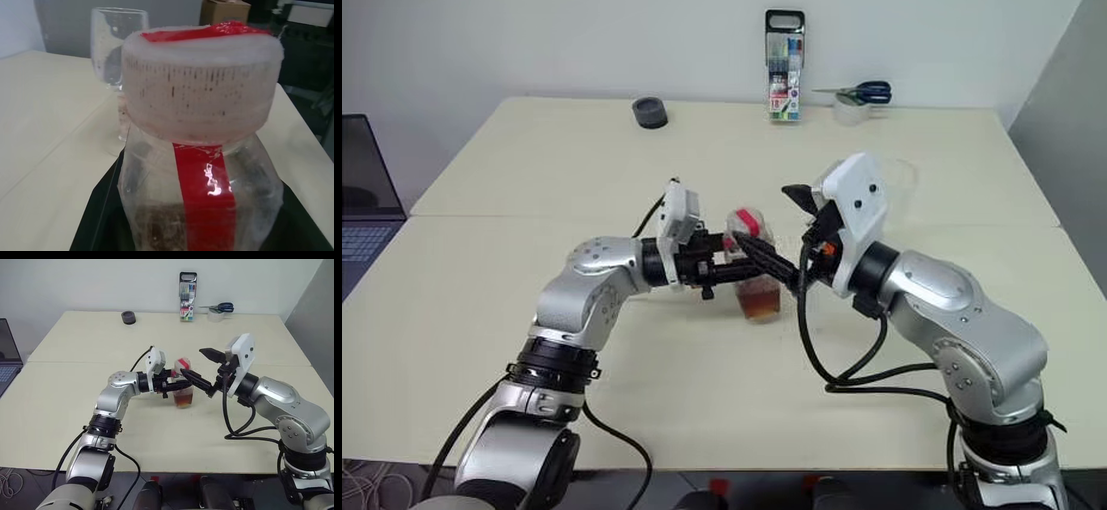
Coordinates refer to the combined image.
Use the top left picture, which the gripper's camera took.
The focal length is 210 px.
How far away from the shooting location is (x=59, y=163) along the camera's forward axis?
0.908 ft

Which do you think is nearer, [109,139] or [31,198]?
[31,198]

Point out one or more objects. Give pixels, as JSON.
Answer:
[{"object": "clear wine glass", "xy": [117, 47]}]

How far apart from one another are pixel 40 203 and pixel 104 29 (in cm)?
19.8

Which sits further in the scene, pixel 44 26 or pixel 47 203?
pixel 44 26

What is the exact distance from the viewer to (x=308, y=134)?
0.378m

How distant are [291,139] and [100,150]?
321 mm

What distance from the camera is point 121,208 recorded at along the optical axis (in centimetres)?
5.8

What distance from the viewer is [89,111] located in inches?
15.66

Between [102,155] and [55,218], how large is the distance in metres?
0.103

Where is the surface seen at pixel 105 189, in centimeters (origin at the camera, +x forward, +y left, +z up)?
(6.5, 2.0, -2.0)

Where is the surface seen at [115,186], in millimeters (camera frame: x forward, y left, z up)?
(64, 16, -19)

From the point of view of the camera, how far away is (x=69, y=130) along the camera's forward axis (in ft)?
1.127

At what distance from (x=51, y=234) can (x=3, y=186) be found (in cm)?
9.8

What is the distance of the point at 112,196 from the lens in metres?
0.062

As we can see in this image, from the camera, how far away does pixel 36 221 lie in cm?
20.6

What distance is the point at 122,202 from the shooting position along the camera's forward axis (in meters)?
0.061
